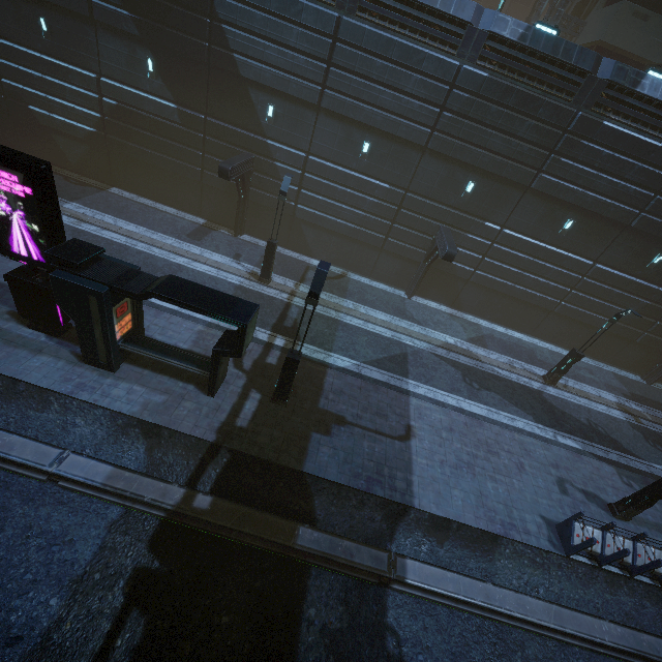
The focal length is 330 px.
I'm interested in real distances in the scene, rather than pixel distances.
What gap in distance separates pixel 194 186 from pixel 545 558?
82.3 feet

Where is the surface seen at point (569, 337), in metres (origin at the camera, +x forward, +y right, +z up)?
(22.88, 16.48, -0.46)

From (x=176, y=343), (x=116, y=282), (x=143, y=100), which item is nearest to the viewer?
(x=116, y=282)

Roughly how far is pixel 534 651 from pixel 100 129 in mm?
30703

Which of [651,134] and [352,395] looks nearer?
[352,395]

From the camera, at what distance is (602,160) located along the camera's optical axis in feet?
54.5

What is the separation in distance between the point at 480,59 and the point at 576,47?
4.21 m

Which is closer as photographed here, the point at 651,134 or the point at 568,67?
the point at 568,67

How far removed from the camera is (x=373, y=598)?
9.66m

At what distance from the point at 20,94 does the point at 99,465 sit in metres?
23.0

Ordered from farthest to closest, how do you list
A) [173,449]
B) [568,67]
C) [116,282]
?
[568,67] > [173,449] > [116,282]

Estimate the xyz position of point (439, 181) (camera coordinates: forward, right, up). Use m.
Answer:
(18.52, 6.05, 8.36)

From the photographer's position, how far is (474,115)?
16375 mm

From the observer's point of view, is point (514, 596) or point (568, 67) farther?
point (568, 67)

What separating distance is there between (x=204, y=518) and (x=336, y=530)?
4.14 m

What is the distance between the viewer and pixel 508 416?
15961mm

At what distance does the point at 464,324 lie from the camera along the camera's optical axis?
855 inches

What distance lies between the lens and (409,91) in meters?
16.2

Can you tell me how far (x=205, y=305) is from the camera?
9.70 metres

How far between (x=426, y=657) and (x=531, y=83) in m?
22.7

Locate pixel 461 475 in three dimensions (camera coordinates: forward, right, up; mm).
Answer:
(12531, 4954, -5463)

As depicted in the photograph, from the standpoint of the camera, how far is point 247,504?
10.5 m

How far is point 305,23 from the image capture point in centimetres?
1538
